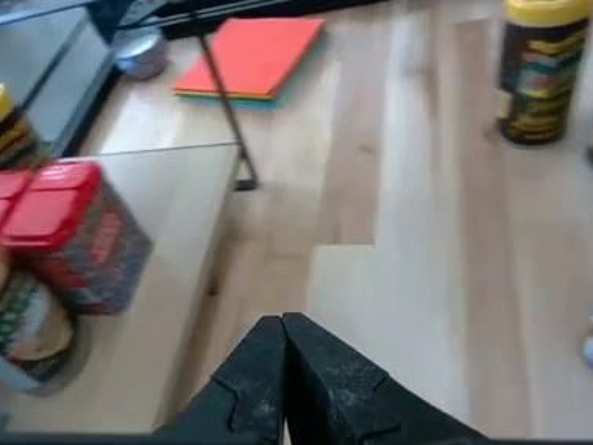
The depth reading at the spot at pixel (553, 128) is 38.1 centimeters.
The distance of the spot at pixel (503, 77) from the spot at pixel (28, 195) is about 32.6 centimeters.
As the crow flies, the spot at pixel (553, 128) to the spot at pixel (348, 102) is 16.9 centimeters.
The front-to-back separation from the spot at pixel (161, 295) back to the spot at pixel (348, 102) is 15.7 centimeters.
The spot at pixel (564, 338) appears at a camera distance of 30.0 centimeters.
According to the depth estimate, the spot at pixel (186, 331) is 30.5 centimeters from the camera.
